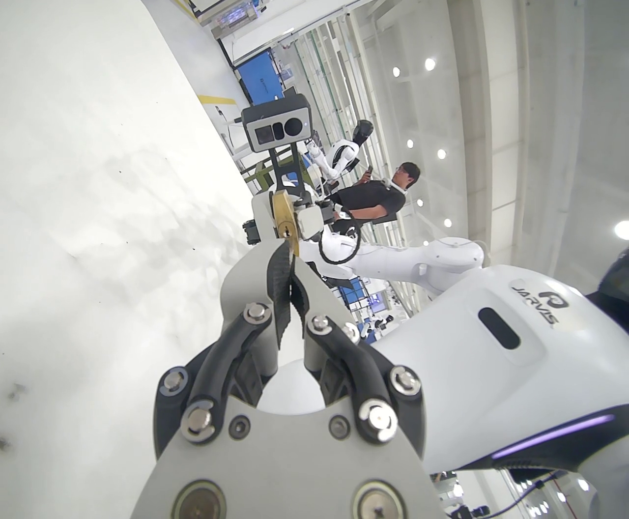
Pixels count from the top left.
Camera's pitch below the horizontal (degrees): 6°
